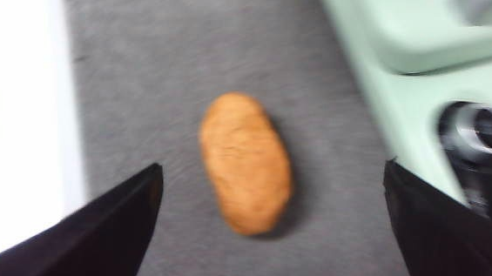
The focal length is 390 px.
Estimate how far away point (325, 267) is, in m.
0.262
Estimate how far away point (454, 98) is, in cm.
26.2
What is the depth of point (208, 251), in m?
0.260
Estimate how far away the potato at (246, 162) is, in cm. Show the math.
Real size ≈ 9.2 cm
Opposite edges: (222, 95), (271, 230)
Size in the image = √((271 - 222)² + (230 - 95)²) = 144 px
Distance from the camera = focal length · real size / size in the image = 390 · 9.2 / 144 = 24.9 cm
